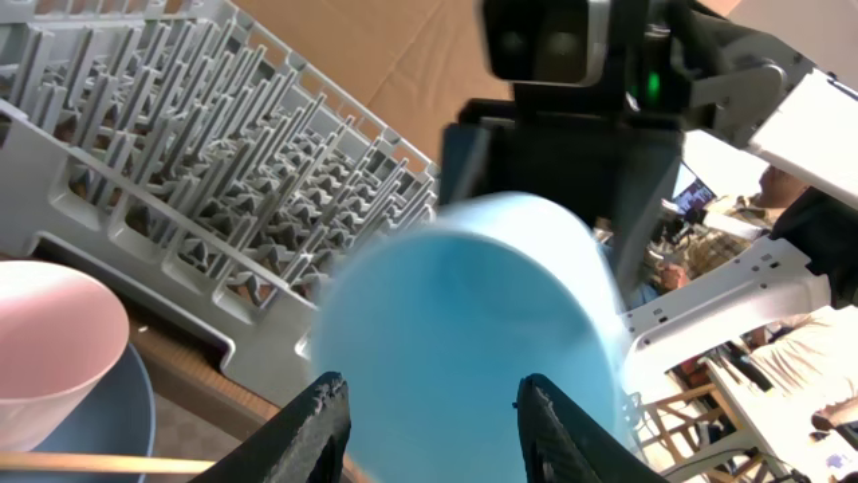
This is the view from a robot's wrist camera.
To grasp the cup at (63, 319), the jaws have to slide left.
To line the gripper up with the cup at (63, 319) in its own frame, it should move 188 millimetres left and 60 millimetres down.
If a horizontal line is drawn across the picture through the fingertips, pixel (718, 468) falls below it.
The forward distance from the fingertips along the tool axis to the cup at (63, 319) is 108 millimetres.
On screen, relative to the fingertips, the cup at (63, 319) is higher.
